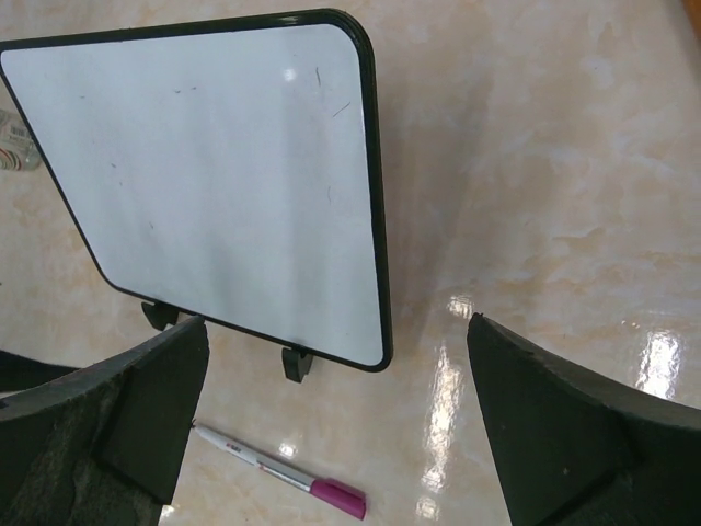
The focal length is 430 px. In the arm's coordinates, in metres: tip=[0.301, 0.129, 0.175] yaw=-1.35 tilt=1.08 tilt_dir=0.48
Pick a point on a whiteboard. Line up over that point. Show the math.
Whiteboard: at (213, 163)
Where the gripper would land: (443, 328)
Error right in the image ≈ -0.108 m
Error up in the image ≈ 0.095 m
Image right, in the arm's axes = (cos(yaw), sin(yaw)) = (cos(-1.35), sin(-1.35)) = (0.219, -0.976)
Image up, in the arm's axes = (-sin(yaw), cos(yaw)) = (0.976, 0.219)
Move = error right · image right + error up · image up = -0.108 · (0.219, -0.976) + 0.095 · (0.976, 0.219) = (0.069, 0.126) m
Target = tip + move = (0.301, 0.129) + (0.069, 0.126) = (0.370, 0.255) m
Length of the move = √(0.069² + 0.126²) = 0.144 m
Lined up before moving (within 0.02 m)? 0.144 ≥ 0.02, so no
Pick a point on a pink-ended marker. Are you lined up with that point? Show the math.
Pink-ended marker: at (348, 499)
Where the gripper would land: (443, 328)
Error right in the image ≈ -0.071 m
Error up in the image ≈ -0.121 m
Image right, in the arm's axes = (cos(yaw), sin(yaw)) = (cos(-1.35), sin(-1.35)) = (0.219, -0.976)
Image up, in the arm's axes = (-sin(yaw), cos(yaw)) = (0.976, 0.219)
Move = error right · image right + error up · image up = -0.071 · (0.219, -0.976) + (-0.121) · (0.976, 0.219) = (-0.134, 0.043) m
Target = tip + move = (0.301, 0.129) + (-0.134, 0.043) = (0.167, 0.172) m
Length of the move = √((-0.134)² + 0.043²) = 0.141 m
Lined up (within 0.02 m)? 0.141 ≥ 0.02, so no
